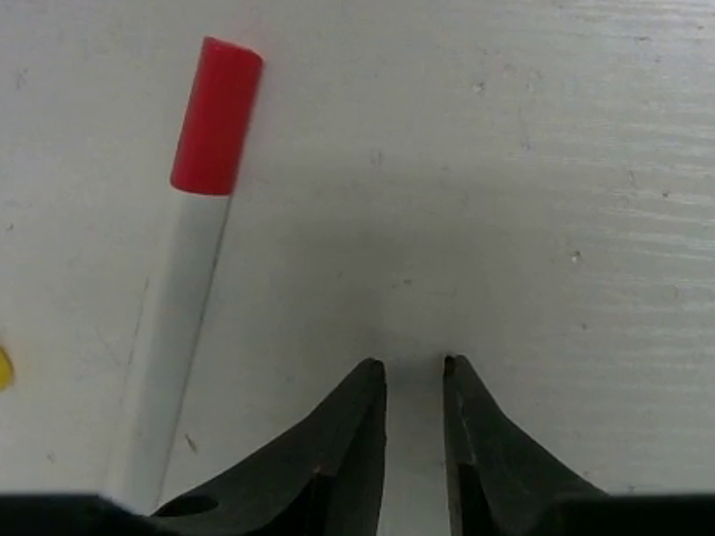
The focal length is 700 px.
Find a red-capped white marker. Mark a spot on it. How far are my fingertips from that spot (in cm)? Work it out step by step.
Where the fingertips would meet: at (414, 372), depth ≈ 14.9 cm
Red-capped white marker: at (215, 127), depth ≈ 14.1 cm
Ahead = object depth - fingertip depth = 14.1 - 14.9 = -0.8 cm
Right of the fingertips ≈ -4.0 cm
Down from the fingertips ≈ -5.1 cm
Distance = √(ahead² + right² + down²) = √((-0.8)² + (-4.0)² + (-5.1)²) = 6.5 cm
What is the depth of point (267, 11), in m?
0.139
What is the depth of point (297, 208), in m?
0.147
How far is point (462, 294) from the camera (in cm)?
14.6
